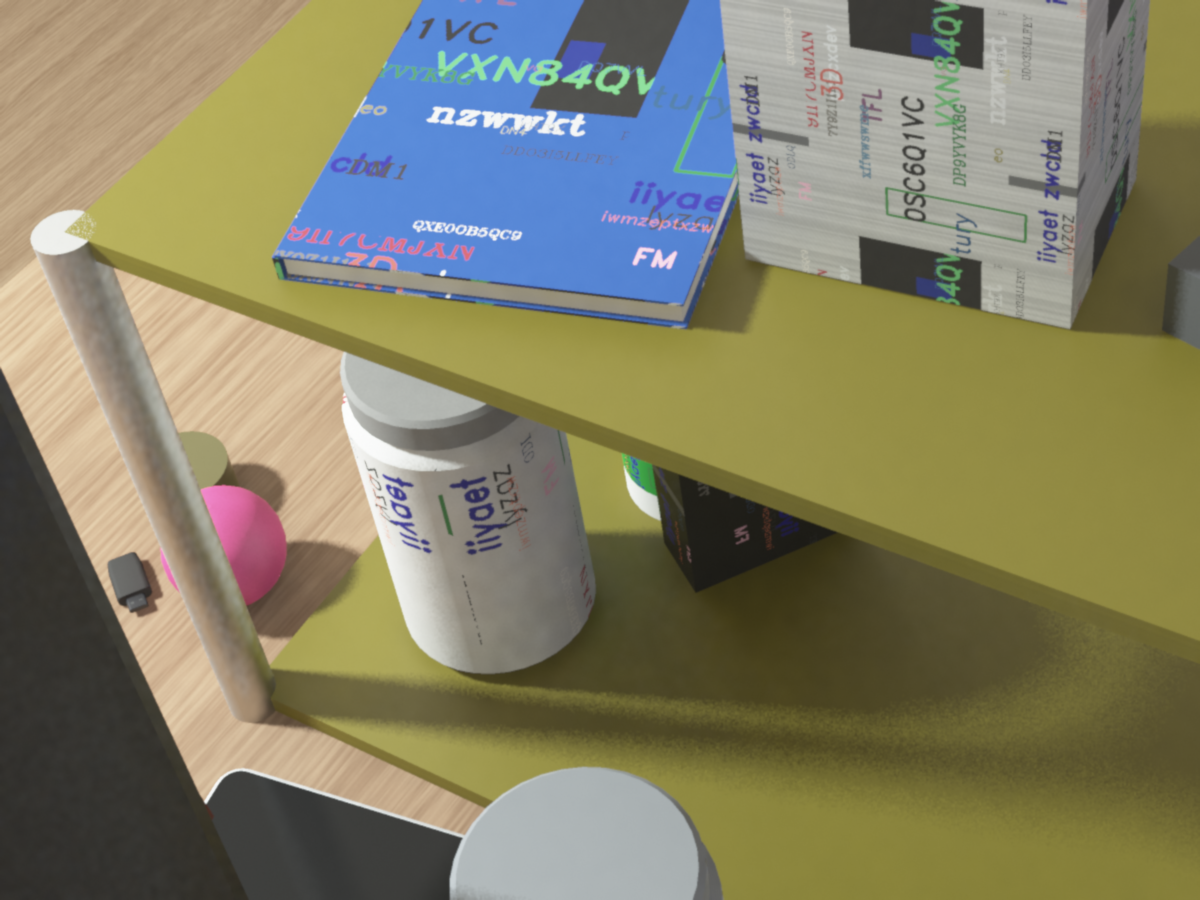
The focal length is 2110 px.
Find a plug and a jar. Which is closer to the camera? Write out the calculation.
Plug: pixel (129, 581), depth ≈ 87.9 cm
Jar: pixel (470, 519), depth ≈ 74.8 cm
Depths: 74.8 < 87.9
Closer: jar
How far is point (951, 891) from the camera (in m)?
0.73
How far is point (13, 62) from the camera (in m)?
2.38
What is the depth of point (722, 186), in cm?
61.8
